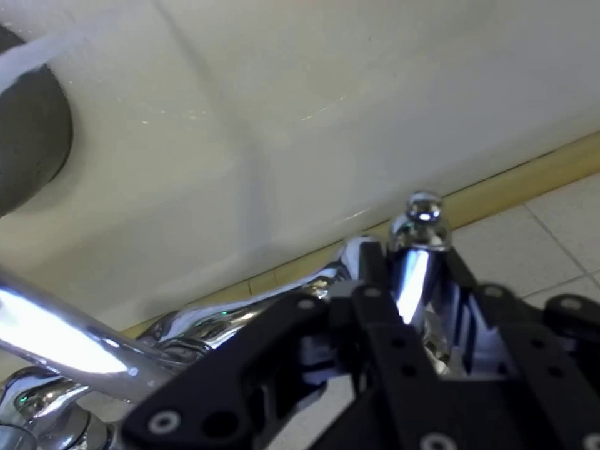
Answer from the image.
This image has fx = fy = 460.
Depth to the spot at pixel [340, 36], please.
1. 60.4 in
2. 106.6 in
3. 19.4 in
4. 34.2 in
3
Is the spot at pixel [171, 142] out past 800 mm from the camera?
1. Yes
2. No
2
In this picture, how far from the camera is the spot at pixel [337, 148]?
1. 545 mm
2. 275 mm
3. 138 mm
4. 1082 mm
1
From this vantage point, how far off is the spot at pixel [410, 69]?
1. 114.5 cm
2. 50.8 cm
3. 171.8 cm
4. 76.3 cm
2
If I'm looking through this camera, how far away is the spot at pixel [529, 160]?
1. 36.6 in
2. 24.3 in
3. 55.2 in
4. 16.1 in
4
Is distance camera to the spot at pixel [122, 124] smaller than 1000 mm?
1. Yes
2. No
1
